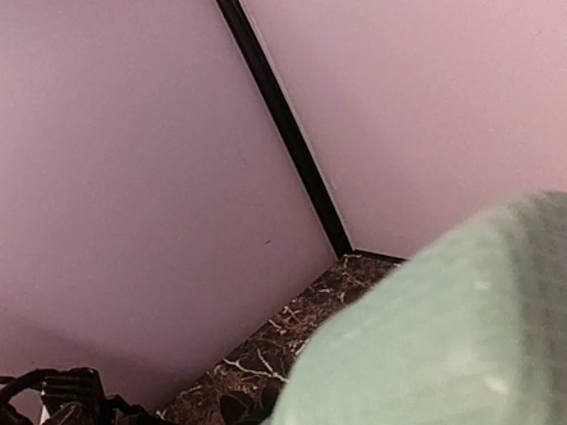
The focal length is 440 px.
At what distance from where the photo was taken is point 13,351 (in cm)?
61.9

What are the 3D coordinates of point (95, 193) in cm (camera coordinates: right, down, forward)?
(-31.7, -3.1, 69.4)

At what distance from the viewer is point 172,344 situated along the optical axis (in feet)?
2.58

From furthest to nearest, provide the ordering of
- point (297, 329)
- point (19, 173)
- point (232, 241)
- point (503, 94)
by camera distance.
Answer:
point (232, 241), point (297, 329), point (19, 173), point (503, 94)

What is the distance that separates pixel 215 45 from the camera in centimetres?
80.1

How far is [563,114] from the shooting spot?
452 millimetres

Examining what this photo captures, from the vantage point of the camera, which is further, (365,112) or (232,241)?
(232,241)

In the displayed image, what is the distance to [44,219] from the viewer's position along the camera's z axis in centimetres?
64.7

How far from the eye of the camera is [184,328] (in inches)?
31.47

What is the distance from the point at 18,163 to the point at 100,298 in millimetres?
269

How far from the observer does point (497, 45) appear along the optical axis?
0.47 meters

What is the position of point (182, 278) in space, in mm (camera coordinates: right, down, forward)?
(-187, 122, 794)

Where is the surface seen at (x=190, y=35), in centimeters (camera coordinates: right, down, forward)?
(-17.6, -33.4, 77.0)

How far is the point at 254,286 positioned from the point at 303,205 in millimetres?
204

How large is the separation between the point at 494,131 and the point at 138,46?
1.968 ft

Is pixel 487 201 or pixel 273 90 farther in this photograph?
pixel 273 90

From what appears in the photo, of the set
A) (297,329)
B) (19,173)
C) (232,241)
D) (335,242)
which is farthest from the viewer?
(335,242)

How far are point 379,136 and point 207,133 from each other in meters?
0.32

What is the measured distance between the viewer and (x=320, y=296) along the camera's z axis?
2.755 feet

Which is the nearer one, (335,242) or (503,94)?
(503,94)

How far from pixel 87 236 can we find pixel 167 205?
0.15 meters

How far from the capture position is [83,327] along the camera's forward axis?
690 millimetres

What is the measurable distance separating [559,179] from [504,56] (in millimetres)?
176
